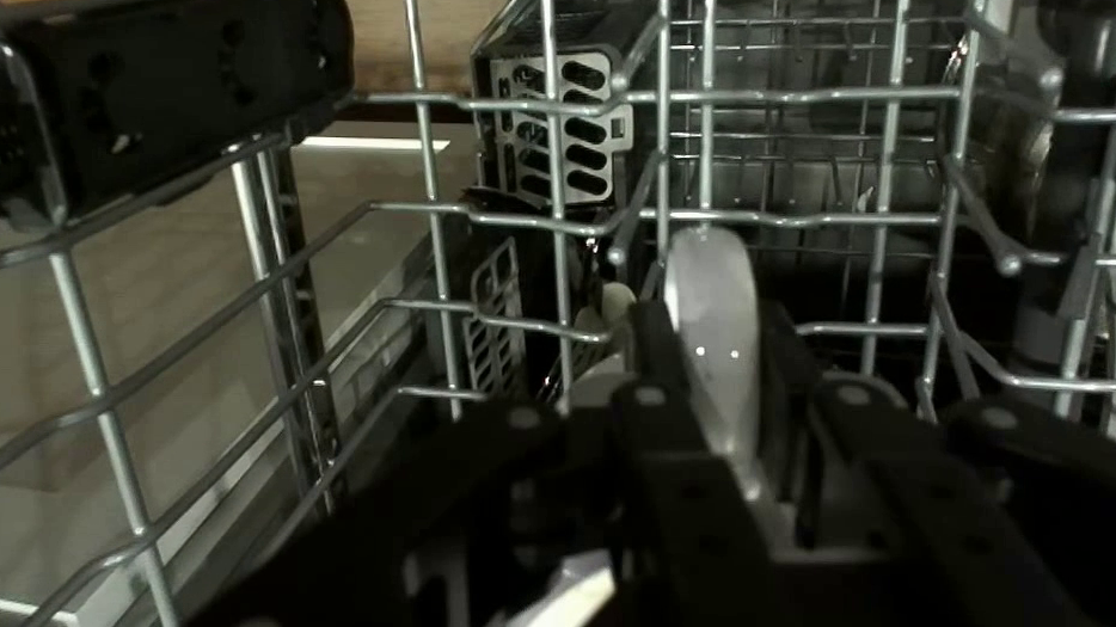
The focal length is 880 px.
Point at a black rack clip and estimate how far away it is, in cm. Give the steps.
Position in the image: (81, 106)
Opposite edges: (77, 14), (131, 193)
Size in pixels = √((131 − 77)² + (193 − 14)²) = 187 px
True size ≈ 4.2 cm
Distance = focal length × true size / size in pixels = 880 × 4.2 / 187 = 19.8 cm
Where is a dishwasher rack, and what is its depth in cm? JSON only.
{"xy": [851, 121], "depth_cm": 66.8}
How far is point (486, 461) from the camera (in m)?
0.111
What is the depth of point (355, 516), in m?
0.101
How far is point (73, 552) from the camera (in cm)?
33.6
